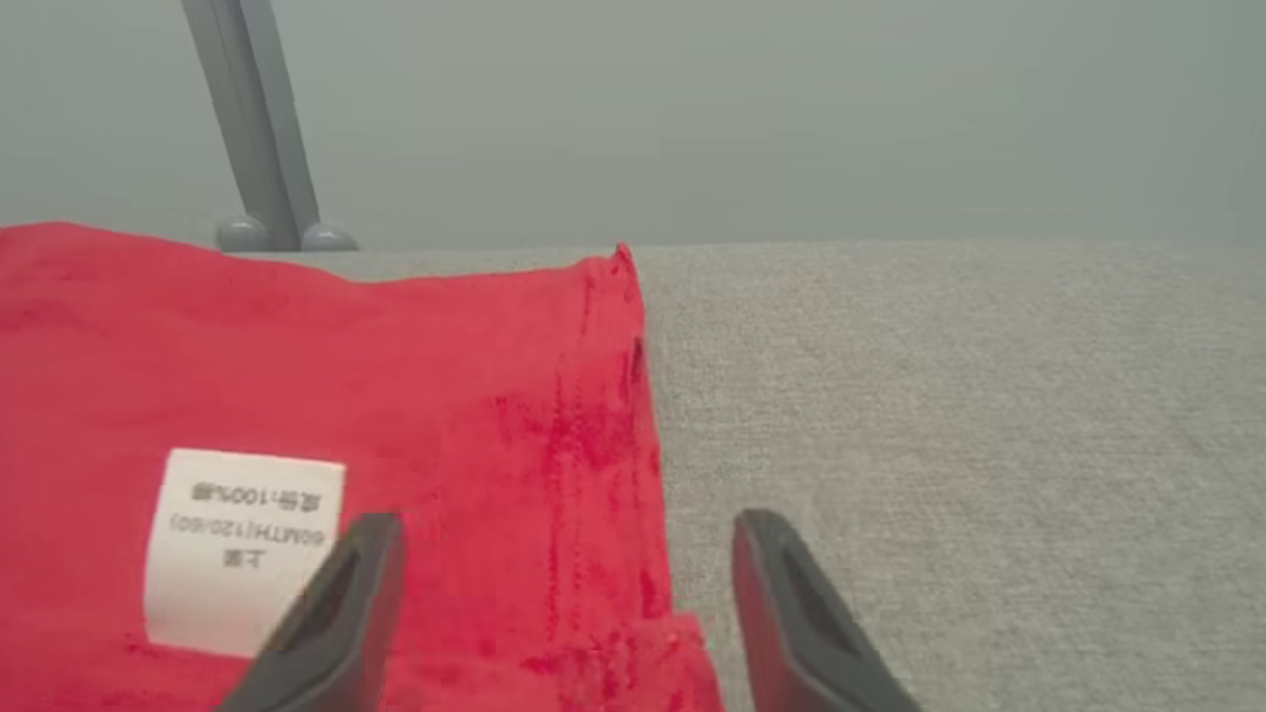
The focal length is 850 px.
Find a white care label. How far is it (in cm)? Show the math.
Location: (242, 541)
Edges: (229, 652), (253, 454)
Apparent span = √((253 - 229)² + (652 - 454)²) = 199 px
True span ≈ 3.0 cm
Depth = focal length × true span / apparent span = 850 × 3.0 / 199 = 12.8 cm
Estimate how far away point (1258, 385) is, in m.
0.21
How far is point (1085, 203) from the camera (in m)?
0.53
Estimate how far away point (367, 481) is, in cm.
17.3
